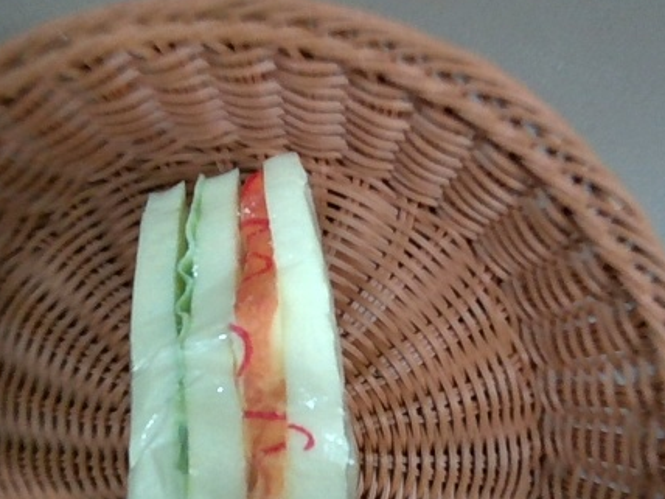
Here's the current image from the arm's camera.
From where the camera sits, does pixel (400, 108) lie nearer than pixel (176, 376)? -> nope
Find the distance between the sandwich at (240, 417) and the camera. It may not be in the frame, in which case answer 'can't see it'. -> 12.4 cm
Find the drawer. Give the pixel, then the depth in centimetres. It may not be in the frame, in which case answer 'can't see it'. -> can't see it
